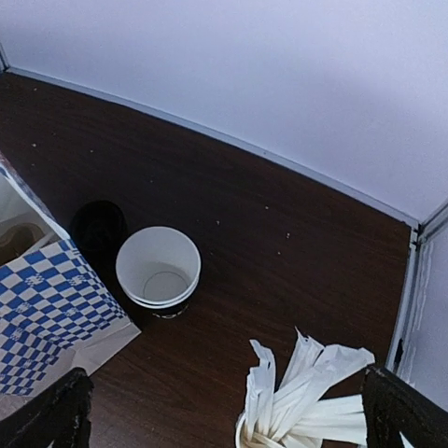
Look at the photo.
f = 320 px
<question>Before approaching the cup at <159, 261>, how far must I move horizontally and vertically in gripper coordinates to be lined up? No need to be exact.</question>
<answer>Left: 8 cm, then down: 12 cm.</answer>
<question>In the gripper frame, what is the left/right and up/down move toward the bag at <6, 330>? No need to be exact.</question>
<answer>Left: 16 cm, then down: 6 cm.</answer>
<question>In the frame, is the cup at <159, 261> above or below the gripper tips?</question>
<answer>Above.</answer>
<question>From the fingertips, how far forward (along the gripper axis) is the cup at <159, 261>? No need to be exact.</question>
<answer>28 cm.</answer>
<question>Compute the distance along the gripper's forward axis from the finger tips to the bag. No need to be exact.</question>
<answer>7 cm.</answer>
